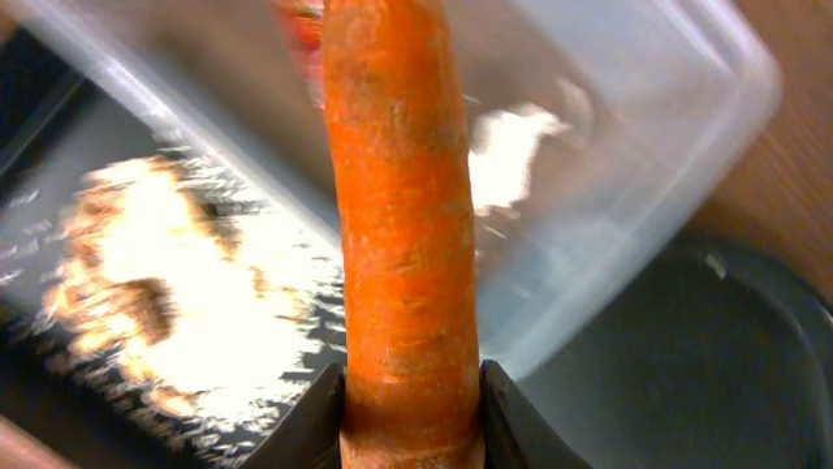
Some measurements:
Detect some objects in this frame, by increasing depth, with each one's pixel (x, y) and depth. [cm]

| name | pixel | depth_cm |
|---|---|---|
| clear plastic container | [655, 99] | 23.5 |
| black tray | [57, 128] | 23.6 |
| white and brown food | [189, 308] | 25.0 |

